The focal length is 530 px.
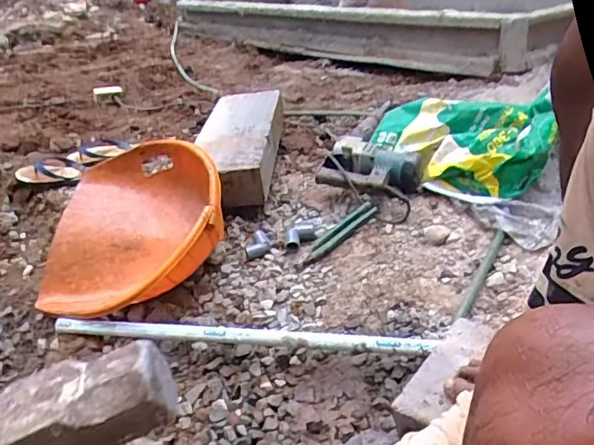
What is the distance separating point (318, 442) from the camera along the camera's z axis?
83.6 centimetres

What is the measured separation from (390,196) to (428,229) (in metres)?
0.130

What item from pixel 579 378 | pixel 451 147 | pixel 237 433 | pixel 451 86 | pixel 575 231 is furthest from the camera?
pixel 451 86

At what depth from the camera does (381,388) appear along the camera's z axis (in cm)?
89.8

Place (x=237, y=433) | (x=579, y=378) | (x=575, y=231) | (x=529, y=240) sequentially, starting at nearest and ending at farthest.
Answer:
(x=579, y=378), (x=575, y=231), (x=237, y=433), (x=529, y=240)

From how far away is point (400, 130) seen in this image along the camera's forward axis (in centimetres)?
140.3

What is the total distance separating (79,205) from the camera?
1217 mm

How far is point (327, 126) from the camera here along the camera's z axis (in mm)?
1744

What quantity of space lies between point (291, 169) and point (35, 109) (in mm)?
1299

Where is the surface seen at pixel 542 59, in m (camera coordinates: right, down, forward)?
(0.906, -0.600, 1.941)

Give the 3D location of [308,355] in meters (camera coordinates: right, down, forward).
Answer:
(0.021, 0.241, 0.957)

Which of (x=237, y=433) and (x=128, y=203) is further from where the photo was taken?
(x=128, y=203)

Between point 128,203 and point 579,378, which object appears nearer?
point 579,378

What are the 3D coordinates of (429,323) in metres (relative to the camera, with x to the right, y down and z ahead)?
(0.247, 0.188, 0.983)

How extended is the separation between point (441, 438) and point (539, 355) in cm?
20.2

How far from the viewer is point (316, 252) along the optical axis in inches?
45.73

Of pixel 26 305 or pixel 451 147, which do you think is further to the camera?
pixel 451 147

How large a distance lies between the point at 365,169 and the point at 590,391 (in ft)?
3.676

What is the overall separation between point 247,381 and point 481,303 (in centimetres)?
45.8

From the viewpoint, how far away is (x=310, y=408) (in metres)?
0.883

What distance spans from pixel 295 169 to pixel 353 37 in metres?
1.451

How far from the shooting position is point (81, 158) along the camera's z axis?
1.602 m

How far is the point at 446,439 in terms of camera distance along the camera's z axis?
390mm
